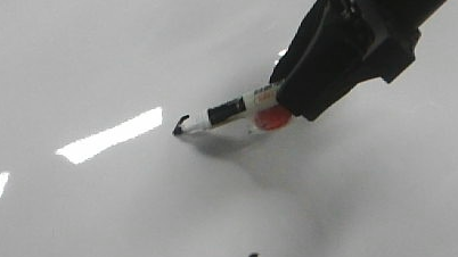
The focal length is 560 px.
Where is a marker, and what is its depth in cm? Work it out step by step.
Location: (259, 100)
Opposite edges: (173, 131), (276, 94)
Apparent size = √((276 − 173)² + (131 − 94)²) = 109 px
Real size ≈ 8.2 cm
Distance from the camera = focal length × real size ÷ apparent size = 560 × 8.2 ÷ 109 = 42.1 cm
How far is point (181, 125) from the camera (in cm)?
41.1
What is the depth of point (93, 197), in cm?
38.0
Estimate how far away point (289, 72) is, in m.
0.383
